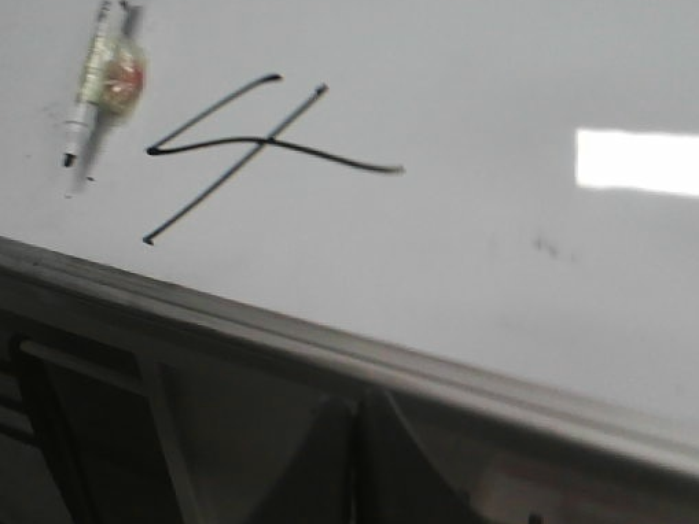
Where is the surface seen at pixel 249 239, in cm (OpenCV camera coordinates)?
(-5.1, -1.1, 33.9)

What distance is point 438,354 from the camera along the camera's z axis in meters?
0.282

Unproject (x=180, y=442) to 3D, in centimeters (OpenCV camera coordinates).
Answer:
(-12.0, 12.8, 48.0)

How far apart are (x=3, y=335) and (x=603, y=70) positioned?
47.5cm

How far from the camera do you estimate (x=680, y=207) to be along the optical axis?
0.863ft

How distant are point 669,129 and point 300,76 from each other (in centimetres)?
18.4

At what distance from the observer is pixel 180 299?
34.1cm

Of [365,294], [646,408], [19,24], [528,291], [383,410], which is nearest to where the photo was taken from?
[383,410]

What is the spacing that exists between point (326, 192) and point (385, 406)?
0.231 m

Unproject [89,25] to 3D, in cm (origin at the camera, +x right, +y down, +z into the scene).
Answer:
(-16.7, -15.2, 43.8)

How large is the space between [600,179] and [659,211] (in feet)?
0.088

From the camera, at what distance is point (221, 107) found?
374 mm

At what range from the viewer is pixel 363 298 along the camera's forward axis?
0.304m

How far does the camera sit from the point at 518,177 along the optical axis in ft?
0.961

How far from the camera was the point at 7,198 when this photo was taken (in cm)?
41.7

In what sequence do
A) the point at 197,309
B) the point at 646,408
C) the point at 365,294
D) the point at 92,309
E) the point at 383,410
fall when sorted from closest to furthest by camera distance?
the point at 383,410 → the point at 646,408 → the point at 365,294 → the point at 197,309 → the point at 92,309

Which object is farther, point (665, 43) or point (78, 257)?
point (78, 257)

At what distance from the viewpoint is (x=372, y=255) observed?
309 mm

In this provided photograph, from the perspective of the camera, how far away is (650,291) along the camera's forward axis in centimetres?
25.8

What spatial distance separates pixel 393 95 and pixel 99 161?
18.2 cm

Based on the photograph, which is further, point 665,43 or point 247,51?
point 247,51

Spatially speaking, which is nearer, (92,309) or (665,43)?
(665,43)

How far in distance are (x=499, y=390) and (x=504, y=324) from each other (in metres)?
0.027
